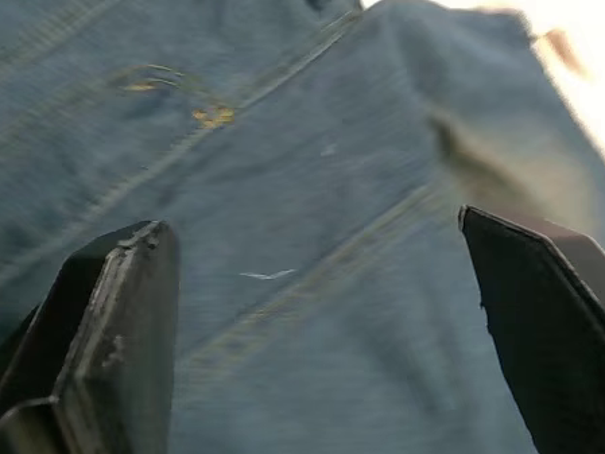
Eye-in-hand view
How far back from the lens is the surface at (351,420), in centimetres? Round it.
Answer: about 19 cm
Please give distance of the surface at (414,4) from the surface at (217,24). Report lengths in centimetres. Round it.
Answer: about 16 cm
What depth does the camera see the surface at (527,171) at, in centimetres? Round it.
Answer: about 32 cm
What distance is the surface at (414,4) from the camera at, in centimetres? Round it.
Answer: about 36 cm
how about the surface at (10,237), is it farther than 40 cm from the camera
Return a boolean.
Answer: false
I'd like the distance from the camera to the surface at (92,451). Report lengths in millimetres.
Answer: about 61 mm
